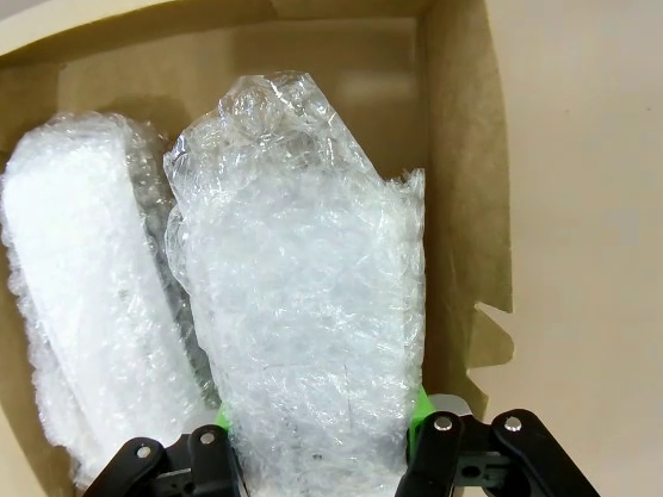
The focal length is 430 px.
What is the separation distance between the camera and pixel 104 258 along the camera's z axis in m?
0.124

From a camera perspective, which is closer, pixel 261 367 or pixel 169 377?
pixel 261 367

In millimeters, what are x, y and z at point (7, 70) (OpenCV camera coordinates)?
(-135, -75, 134)

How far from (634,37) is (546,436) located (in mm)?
206

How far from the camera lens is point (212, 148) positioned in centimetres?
10.1

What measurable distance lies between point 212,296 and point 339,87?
0.387ft

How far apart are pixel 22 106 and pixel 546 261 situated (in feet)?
0.865

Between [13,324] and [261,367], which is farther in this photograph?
[13,324]

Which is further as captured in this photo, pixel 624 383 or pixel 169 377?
pixel 624 383

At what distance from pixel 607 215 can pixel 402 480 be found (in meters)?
0.183

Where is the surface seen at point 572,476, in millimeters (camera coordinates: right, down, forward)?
(58, 54, 82)

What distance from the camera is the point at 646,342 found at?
8.54 inches

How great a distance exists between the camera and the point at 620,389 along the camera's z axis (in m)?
0.226

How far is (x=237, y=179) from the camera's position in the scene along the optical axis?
0.099 m

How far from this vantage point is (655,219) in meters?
0.196

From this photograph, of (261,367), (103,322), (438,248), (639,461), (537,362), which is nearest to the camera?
(261,367)

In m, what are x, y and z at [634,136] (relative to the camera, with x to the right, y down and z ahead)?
(0.161, -0.060, 0.185)

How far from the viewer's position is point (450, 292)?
154mm

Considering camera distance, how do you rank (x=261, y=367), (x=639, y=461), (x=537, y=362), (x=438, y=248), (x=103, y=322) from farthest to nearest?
(x=639, y=461), (x=537, y=362), (x=438, y=248), (x=103, y=322), (x=261, y=367)

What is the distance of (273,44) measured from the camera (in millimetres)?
177

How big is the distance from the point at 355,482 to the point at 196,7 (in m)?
0.149

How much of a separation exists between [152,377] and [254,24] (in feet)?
0.496

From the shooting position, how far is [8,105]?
0.141m
